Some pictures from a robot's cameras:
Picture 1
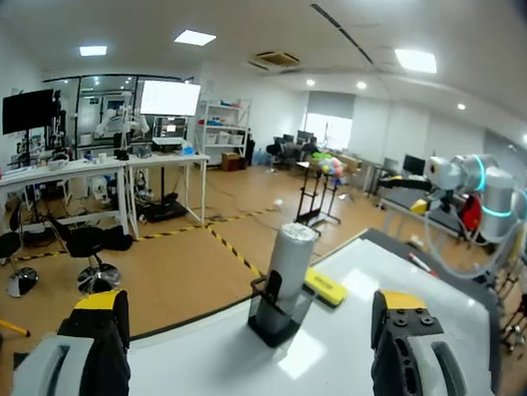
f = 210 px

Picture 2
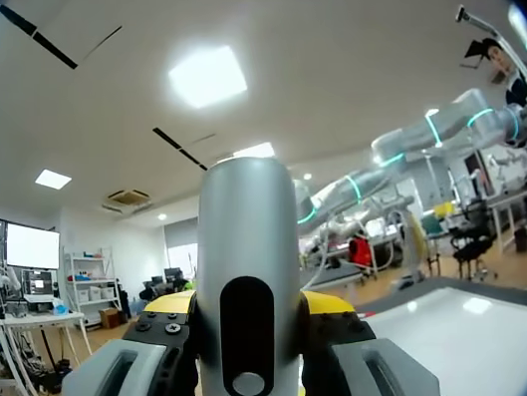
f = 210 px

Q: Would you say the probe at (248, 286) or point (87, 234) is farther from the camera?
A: It would be point (87, 234).
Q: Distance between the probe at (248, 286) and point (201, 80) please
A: They're about 2.00 meters apart.
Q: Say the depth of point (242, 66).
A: It's 1.71 meters away.
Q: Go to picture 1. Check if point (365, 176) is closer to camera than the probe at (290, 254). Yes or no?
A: no
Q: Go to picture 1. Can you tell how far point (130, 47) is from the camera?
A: Close to 2.75 meters.
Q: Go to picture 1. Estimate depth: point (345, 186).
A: 5.08 meters.
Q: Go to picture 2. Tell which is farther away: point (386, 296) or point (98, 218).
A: That's point (98, 218).
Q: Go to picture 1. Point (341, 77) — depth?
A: Looks like 3.71 meters.
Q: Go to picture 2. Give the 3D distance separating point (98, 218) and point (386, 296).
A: They're about 5.41 meters apart.
